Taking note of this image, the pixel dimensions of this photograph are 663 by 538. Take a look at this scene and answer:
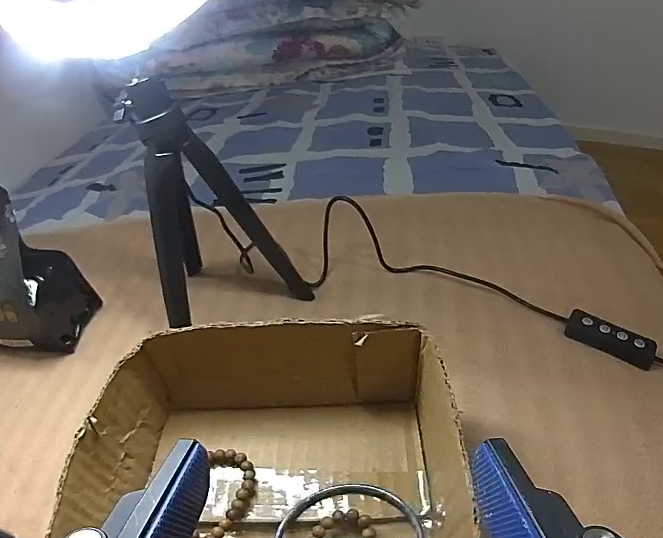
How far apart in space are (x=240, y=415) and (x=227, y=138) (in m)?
0.578

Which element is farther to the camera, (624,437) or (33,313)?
(33,313)

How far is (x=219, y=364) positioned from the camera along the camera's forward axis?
0.259m

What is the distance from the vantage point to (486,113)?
0.743 metres

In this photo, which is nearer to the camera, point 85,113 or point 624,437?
point 624,437

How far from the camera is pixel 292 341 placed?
25.1 cm

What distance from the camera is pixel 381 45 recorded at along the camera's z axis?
0.946 meters

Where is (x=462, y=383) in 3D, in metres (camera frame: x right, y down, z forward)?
(0.082, 0.070, 0.281)

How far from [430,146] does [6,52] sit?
33.38 inches

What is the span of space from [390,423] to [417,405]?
0.018 m

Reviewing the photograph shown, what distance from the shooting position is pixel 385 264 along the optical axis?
0.392 m

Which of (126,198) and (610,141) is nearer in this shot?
(126,198)

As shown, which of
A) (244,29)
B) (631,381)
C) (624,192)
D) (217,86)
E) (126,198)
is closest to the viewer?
(631,381)

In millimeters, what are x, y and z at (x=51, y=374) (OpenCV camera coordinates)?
(-228, 79, 329)

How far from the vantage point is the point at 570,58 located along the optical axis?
1279mm

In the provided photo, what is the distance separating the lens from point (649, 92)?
1274mm

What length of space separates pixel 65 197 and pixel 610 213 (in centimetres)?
73.9

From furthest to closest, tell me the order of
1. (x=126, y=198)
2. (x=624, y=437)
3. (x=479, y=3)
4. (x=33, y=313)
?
(x=479, y=3) > (x=126, y=198) > (x=33, y=313) > (x=624, y=437)

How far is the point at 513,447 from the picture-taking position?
23.8 cm

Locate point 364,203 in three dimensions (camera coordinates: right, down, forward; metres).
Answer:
(0.033, -0.068, 0.486)

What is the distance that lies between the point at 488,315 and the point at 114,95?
3.559 ft

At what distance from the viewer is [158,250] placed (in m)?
0.297

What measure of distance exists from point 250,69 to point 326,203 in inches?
25.70
